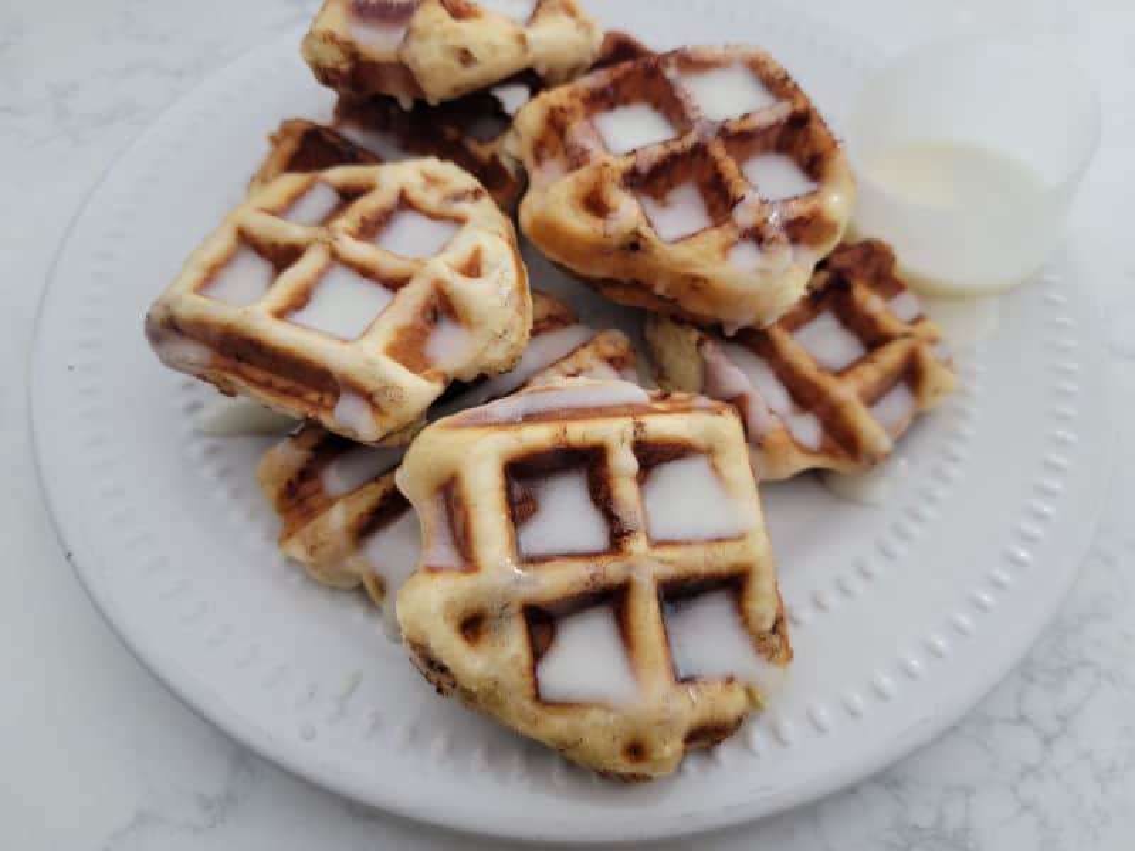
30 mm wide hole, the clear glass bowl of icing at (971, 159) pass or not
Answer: No.
